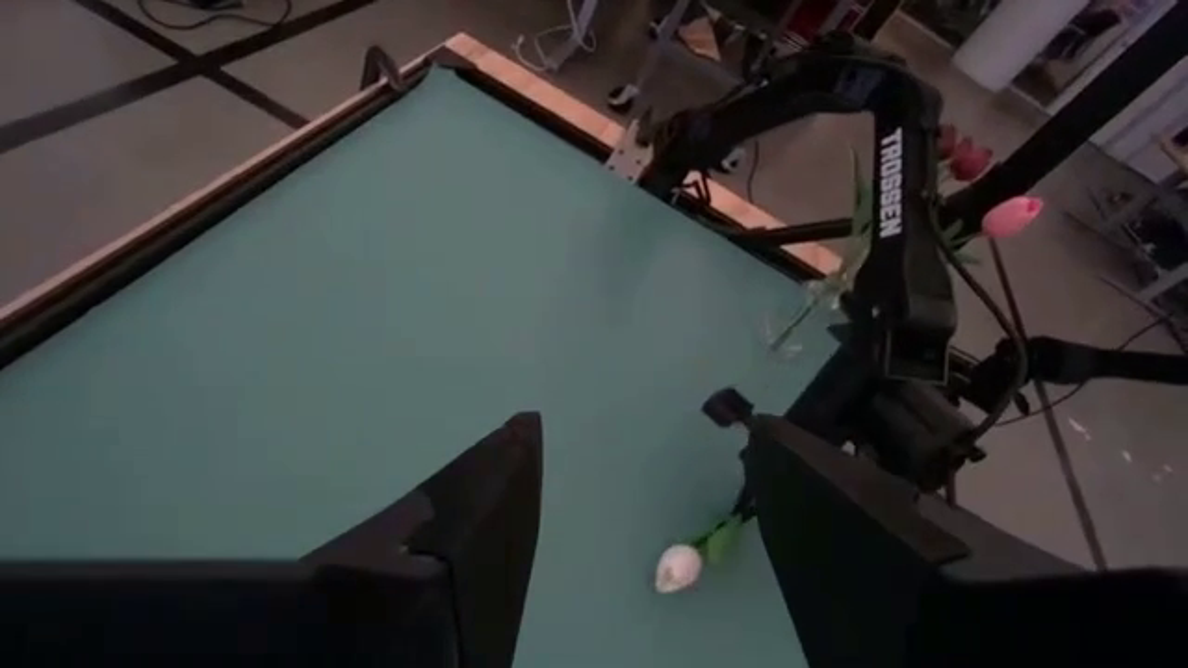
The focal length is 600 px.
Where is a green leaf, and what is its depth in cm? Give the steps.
Position in the image: (724, 537)
Edge pixels: (708, 560), (737, 517)
Size in pixels = sqrt((737 - 708)^2 + (560 - 517)^2) = 52 px
Physical size: about 5.2 cm
Depth = focal length * physical size / size in pixels = 600 * 5.2 / 52 = 60.0 cm
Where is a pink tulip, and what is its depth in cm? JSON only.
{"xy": [1016, 212], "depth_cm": 55.5}
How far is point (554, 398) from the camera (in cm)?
60.5
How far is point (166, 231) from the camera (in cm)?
52.7
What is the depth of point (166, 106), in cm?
180.2
